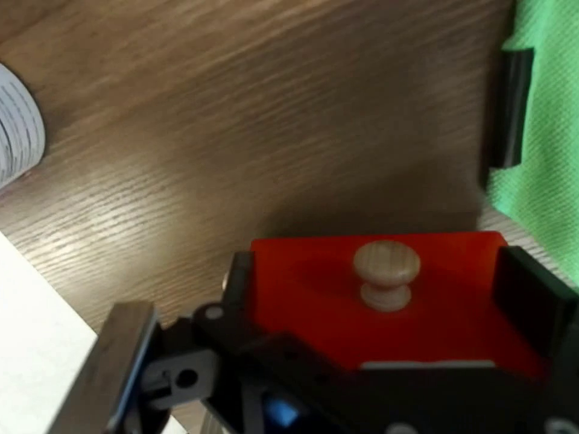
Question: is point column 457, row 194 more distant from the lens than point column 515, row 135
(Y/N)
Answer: Y.

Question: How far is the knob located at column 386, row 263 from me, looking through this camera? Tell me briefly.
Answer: Estimated at 16.0 cm.

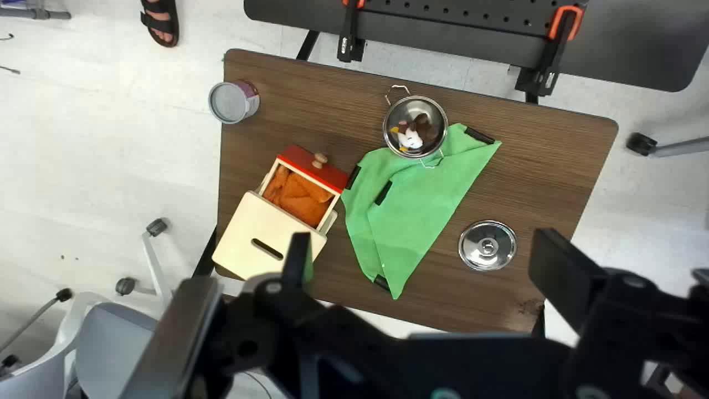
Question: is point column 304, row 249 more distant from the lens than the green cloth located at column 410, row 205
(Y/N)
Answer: N.

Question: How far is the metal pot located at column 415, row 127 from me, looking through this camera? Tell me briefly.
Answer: Estimated at 62.2 cm.

